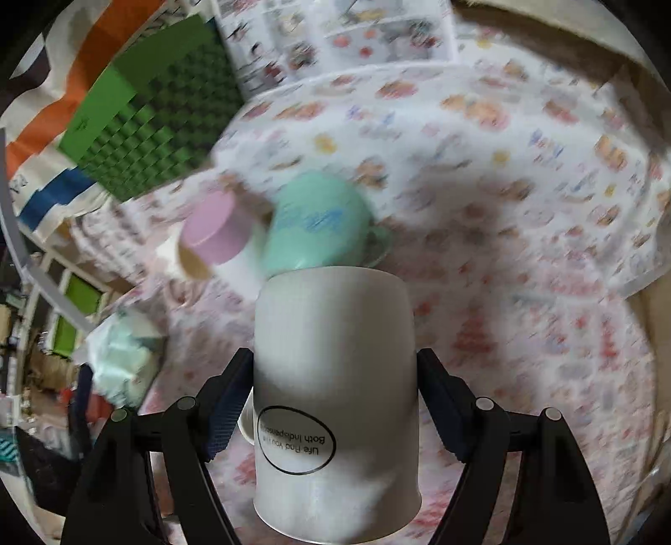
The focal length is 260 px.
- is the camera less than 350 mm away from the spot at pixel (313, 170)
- Yes
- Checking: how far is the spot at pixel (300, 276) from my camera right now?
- 98 mm
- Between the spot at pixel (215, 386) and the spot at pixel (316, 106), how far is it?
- 199 mm
